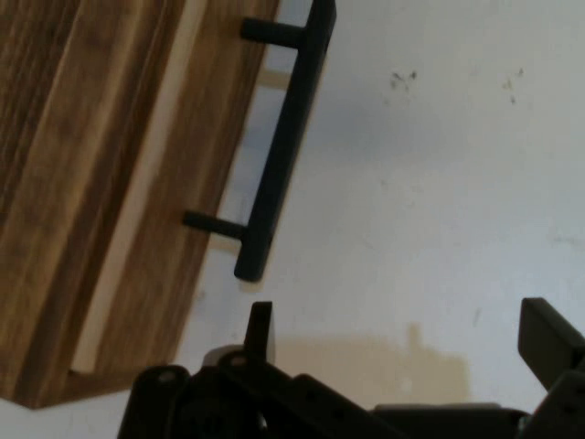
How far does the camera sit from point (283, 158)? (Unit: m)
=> 0.337
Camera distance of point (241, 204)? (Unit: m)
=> 0.408
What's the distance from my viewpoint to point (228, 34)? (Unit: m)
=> 0.347
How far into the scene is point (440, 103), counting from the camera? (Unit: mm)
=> 394
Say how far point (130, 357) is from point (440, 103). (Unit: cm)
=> 26.6
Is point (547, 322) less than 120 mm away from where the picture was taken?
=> No
